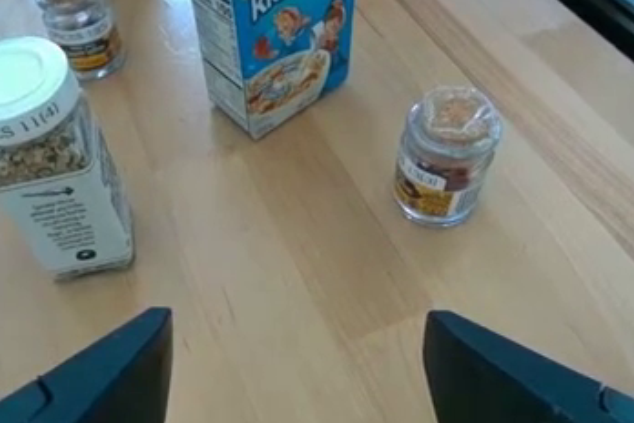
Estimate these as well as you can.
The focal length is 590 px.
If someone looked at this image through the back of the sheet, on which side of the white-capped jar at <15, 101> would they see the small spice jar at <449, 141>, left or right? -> left
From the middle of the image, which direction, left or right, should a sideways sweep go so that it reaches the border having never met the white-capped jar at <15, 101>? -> right
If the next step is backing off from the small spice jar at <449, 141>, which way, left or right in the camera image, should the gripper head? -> left
